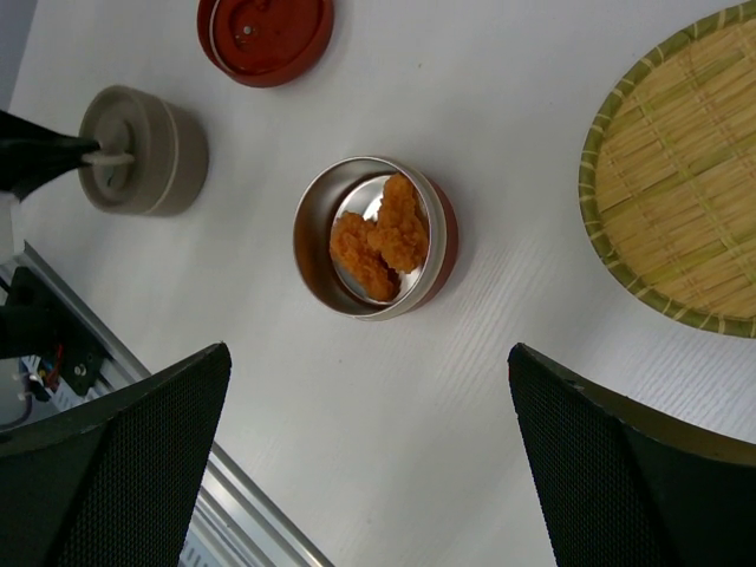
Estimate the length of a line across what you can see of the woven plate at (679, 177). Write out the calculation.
Actual size ~ 15.6 cm
Edges: (667, 39), (667, 314)
Size in the image = 314 - 39 = 275 px
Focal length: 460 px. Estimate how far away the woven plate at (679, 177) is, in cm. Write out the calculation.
Depth = focal length * actual size / size in the image = 460 * 15.6 / 275 = 26.1 cm
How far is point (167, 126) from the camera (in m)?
0.414
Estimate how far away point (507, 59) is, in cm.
32.0
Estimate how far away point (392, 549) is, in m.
0.371
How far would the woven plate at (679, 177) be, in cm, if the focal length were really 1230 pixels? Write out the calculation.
Depth = focal length * actual size / size in the image = 1230 * 15.6 / 275 = 69.8 cm
